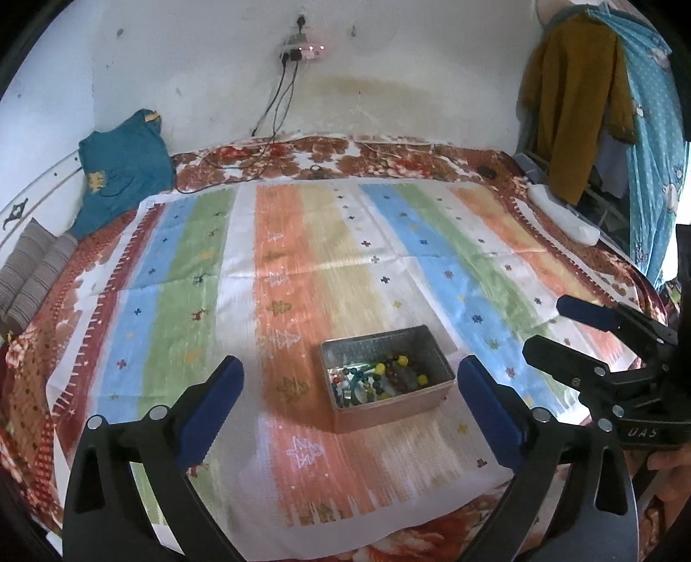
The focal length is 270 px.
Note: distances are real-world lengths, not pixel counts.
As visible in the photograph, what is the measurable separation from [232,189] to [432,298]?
631mm

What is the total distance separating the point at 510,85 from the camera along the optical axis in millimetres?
865

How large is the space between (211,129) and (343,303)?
0.957 meters

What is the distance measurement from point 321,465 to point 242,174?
857 millimetres

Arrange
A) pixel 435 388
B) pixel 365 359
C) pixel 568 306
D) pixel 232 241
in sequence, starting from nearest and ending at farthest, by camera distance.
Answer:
1. pixel 568 306
2. pixel 435 388
3. pixel 365 359
4. pixel 232 241

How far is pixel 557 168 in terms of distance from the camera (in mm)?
792

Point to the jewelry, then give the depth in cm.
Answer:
(380, 381), 31.4 cm

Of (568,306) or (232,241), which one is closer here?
(568,306)

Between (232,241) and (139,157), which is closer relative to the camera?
(232,241)

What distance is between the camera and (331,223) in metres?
0.605

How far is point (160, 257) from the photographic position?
0.466 metres

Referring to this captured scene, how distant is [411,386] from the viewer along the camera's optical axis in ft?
1.020

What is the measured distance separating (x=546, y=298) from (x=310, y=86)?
106.4cm

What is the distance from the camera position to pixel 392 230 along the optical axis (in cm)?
60.9

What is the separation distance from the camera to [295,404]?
0.293 metres

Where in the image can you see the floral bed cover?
(35, 372)

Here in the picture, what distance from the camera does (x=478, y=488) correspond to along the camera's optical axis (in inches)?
8.24

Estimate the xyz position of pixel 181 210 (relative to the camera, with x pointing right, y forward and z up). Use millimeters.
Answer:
(-470, 610, 207)

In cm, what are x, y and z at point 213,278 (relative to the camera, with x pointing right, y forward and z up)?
(-24.7, 43.5, 1.3)
